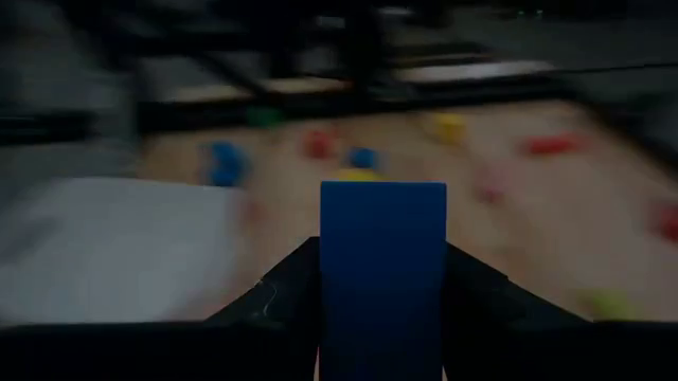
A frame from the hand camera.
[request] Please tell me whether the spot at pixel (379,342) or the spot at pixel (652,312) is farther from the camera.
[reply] the spot at pixel (652,312)
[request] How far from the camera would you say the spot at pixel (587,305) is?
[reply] 29.7 cm
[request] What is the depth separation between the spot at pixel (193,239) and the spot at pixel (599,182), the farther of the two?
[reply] 14.5 cm
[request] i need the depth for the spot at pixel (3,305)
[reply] 26.4 cm
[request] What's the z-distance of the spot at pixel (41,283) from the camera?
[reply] 27.1 cm
